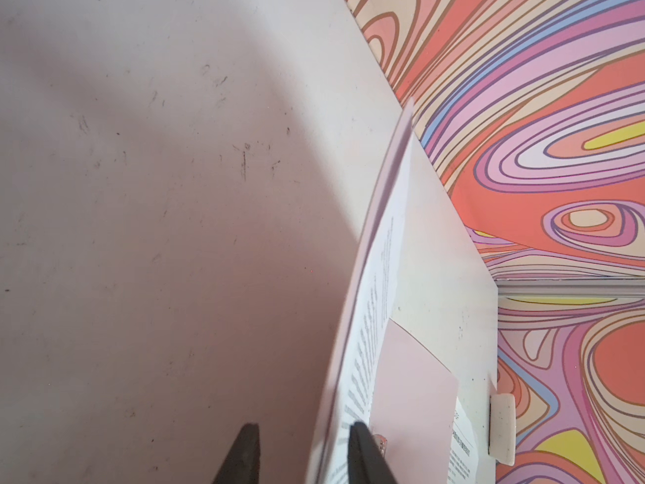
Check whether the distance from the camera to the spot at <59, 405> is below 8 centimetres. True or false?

False

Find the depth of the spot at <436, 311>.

47.1 centimetres

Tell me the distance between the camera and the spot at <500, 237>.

71.9 centimetres

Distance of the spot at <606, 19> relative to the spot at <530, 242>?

44.4 centimetres

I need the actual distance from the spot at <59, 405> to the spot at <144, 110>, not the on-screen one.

12.4 centimetres

